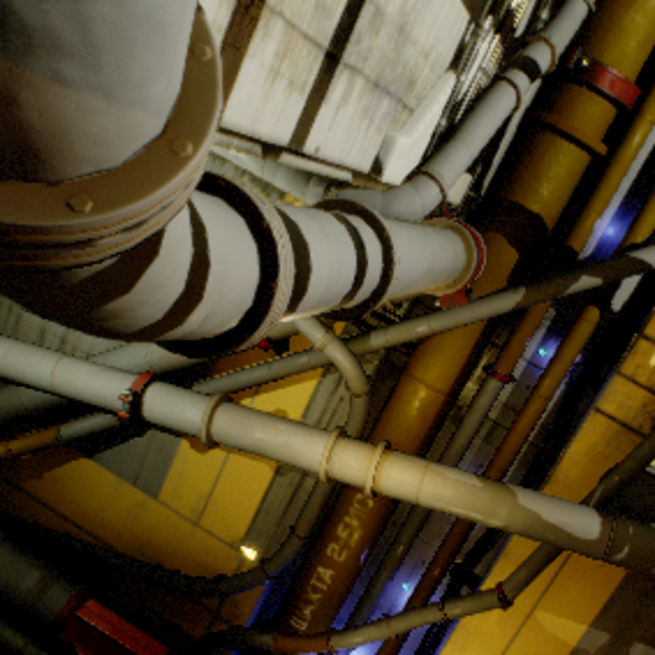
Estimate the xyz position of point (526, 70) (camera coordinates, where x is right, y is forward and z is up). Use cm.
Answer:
(157, 596, 194)

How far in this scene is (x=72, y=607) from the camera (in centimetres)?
937

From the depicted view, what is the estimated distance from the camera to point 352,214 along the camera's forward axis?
4.06 m

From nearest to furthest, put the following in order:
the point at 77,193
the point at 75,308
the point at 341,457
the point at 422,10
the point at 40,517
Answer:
the point at 77,193
the point at 75,308
the point at 422,10
the point at 341,457
the point at 40,517

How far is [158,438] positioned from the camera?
32.9ft

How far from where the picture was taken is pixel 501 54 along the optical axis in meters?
5.75

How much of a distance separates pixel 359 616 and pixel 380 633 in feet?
2.36

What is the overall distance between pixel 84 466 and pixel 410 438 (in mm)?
4797

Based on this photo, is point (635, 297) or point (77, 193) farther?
point (635, 297)

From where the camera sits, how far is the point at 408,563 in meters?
9.40

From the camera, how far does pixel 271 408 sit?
30.8 ft

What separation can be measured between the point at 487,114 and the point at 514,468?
469 cm

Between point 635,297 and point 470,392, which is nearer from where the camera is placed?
point 635,297

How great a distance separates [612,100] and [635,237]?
137cm

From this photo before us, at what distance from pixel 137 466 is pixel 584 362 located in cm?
602

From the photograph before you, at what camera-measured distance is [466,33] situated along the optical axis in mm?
5283

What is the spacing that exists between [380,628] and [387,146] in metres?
6.09

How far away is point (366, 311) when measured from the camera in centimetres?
408

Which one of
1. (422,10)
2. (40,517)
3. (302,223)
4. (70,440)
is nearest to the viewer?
(302,223)

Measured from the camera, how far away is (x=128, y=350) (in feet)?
30.2

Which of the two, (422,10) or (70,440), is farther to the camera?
(70,440)

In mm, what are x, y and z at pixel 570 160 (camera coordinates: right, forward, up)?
(2522, 7693, 1654)

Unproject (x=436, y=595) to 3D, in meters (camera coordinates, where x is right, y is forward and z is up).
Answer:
(1.45, 9.30, -3.58)
